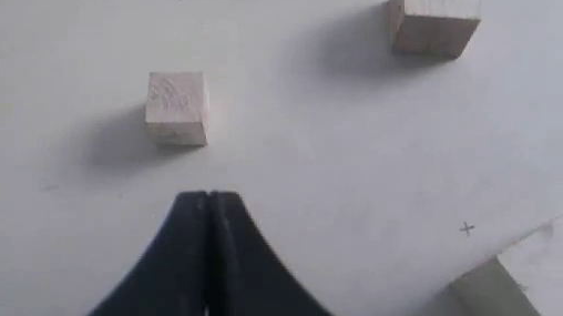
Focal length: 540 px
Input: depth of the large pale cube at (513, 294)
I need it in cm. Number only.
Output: 26.7
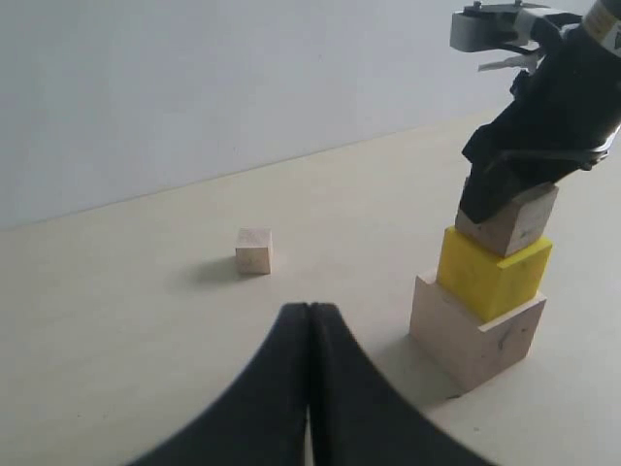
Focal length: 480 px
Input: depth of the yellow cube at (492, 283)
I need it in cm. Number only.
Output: 37.5
